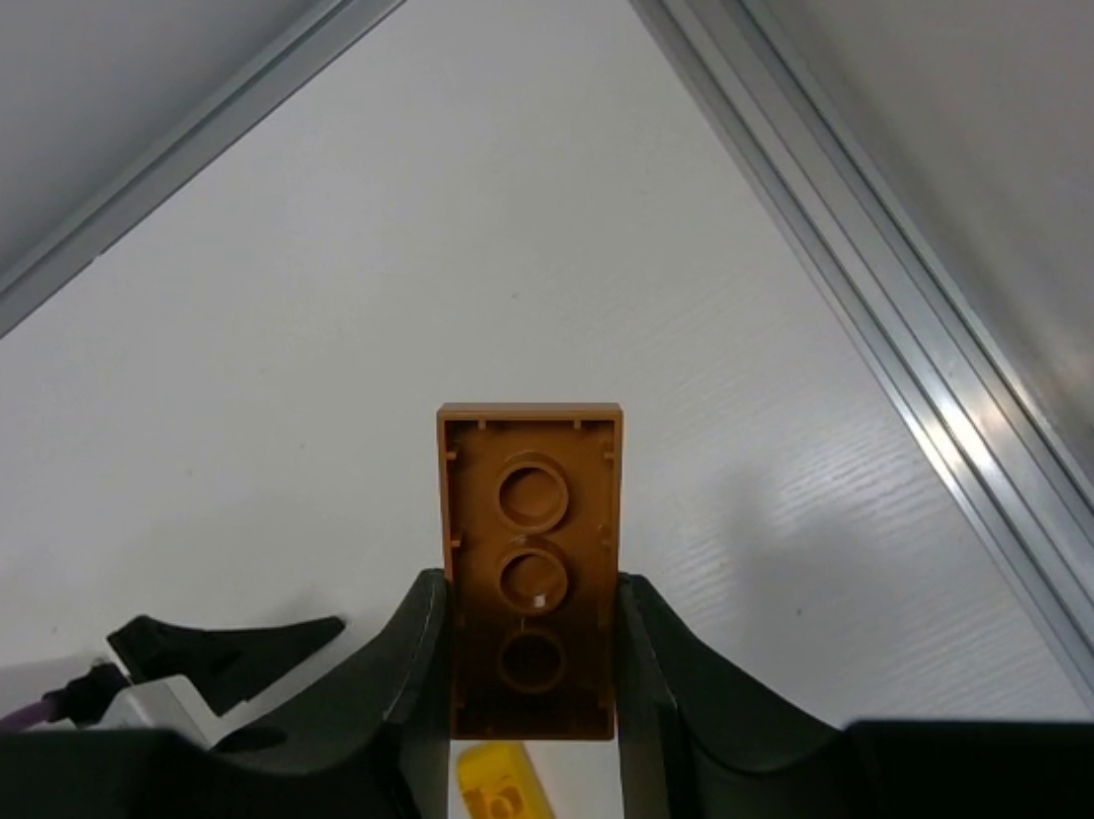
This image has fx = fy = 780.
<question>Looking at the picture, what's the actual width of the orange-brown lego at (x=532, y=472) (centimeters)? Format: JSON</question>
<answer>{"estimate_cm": 3.0}</answer>
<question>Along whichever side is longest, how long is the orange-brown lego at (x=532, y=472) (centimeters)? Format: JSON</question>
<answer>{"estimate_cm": 6.0}</answer>
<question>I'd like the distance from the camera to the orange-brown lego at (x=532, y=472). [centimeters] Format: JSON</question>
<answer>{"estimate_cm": 13.2}</answer>
